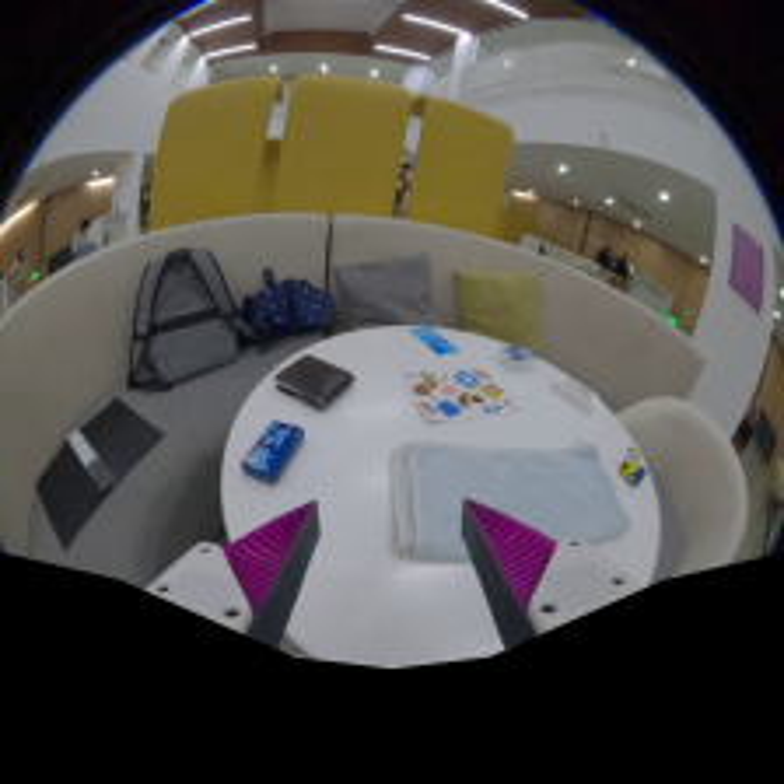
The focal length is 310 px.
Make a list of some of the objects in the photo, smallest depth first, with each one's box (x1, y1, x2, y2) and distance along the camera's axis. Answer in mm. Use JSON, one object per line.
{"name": "blue tissue pack", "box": [242, 420, 304, 483], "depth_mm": 389}
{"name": "light blue towel", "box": [392, 444, 630, 564], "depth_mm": 398}
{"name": "small yellow blue toy", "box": [620, 448, 648, 486], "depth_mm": 443}
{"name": "black wallet", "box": [276, 354, 354, 410], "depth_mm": 516}
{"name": "sticker sheet", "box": [402, 368, 518, 424], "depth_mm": 573}
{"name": "blue tissue pack", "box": [410, 326, 458, 354], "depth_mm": 773}
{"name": "gray backpack", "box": [126, 248, 259, 392], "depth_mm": 833}
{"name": "gray pillow", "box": [336, 256, 441, 329], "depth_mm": 1178}
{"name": "yellow green pillow", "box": [455, 273, 539, 354], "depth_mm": 1272}

